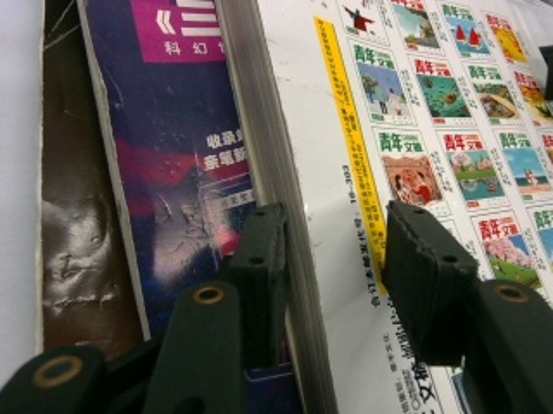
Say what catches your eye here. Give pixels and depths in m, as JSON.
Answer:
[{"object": "purple book", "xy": [173, 173], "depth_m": 0.113}, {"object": "white book", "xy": [458, 173], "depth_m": 0.140}]

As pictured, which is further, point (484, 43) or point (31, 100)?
point (484, 43)

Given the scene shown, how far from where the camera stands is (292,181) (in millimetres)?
95

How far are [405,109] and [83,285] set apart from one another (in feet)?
0.396

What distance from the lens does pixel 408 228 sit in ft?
0.272

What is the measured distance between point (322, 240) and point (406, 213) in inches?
0.85

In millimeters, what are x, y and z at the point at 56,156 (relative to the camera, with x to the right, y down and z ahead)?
(-65, -15, 116)

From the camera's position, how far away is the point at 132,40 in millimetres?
122

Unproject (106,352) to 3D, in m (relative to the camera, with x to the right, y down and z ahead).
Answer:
(-0.046, 0.040, 0.104)

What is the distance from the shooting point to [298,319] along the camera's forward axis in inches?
3.59

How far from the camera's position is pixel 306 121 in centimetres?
10.1

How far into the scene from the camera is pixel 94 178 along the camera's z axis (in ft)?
0.386

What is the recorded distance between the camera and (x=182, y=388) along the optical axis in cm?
5.0

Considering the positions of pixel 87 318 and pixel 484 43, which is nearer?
pixel 87 318

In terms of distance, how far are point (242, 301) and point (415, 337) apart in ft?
0.119

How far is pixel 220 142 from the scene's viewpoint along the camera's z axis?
0.123m

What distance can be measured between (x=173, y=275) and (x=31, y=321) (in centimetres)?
4.0

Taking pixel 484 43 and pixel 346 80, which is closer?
pixel 346 80
